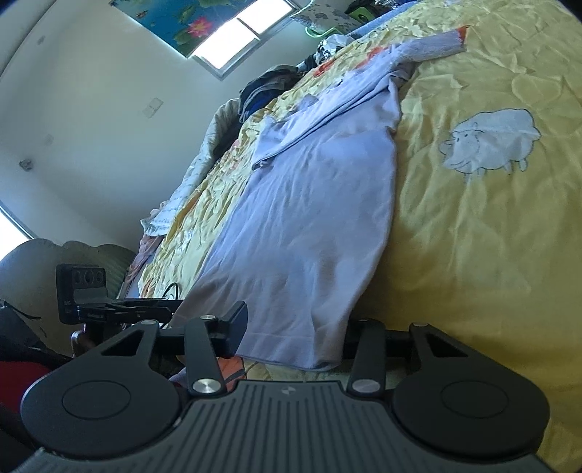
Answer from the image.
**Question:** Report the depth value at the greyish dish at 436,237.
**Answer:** can't see any greyish dish

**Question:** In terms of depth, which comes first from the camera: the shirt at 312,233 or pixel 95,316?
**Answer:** the shirt at 312,233

